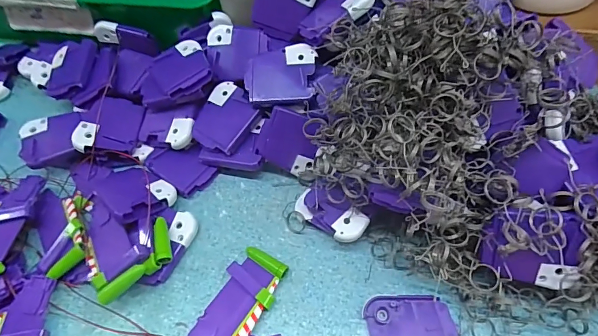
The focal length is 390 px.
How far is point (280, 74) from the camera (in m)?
0.334
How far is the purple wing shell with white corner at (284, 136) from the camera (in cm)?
34.1
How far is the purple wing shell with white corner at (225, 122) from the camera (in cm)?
34.9
